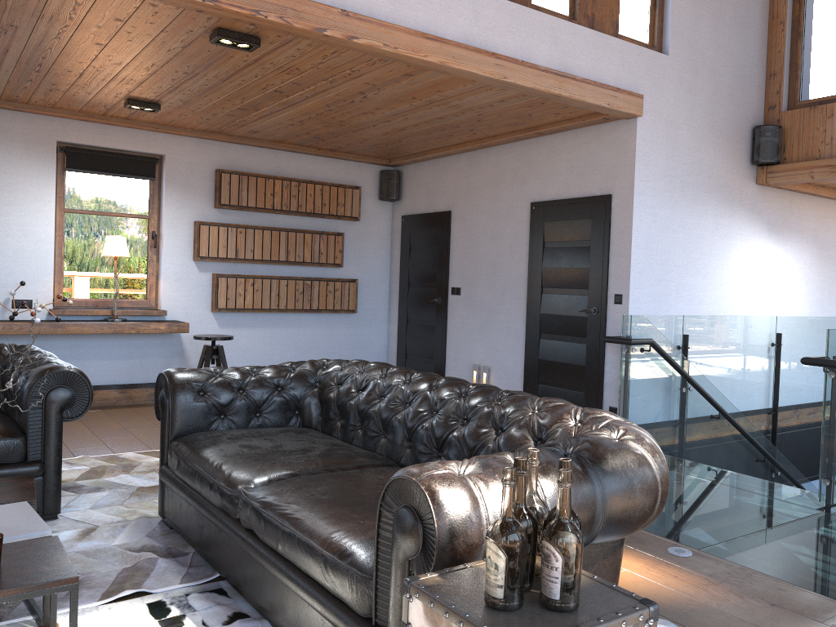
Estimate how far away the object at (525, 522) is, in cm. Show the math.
Edges: (515, 457), (533, 582)
Physical size ≈ 27.8 cm
Size in the image = √((533 - 515)² + (582 - 457)²) = 126 px
Focal length ≈ 720 px
Depth = focal length · physical size / size in the image = 720 · 27.8 / 126 = 158.9 cm
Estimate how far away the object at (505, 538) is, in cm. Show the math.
Edges: (509, 466), (503, 610)
Physical size ≈ 30.0 cm
Size in the image = √((509 - 503)² + (610 - 466)²) = 144 px
Depth = focal length · physical size / size in the image = 720 · 30.0 / 144 = 150.0 cm
